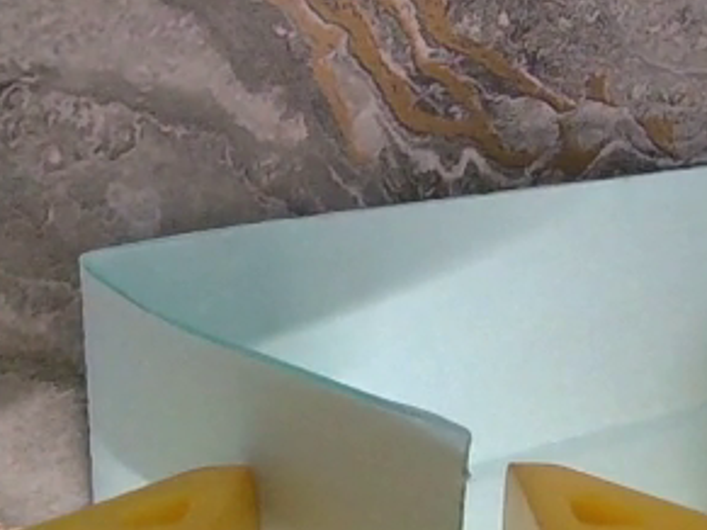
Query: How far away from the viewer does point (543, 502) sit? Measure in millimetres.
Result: The camera is 82 mm from point (543, 502).
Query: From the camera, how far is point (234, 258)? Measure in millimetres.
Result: Approximately 115 mm.
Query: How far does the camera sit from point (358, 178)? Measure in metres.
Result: About 0.119 m from the camera.
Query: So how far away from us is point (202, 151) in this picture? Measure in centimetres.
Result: 11.1 cm.
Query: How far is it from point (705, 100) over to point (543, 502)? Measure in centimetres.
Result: Approximately 8.0 cm.
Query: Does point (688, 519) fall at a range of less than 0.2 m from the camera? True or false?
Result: true
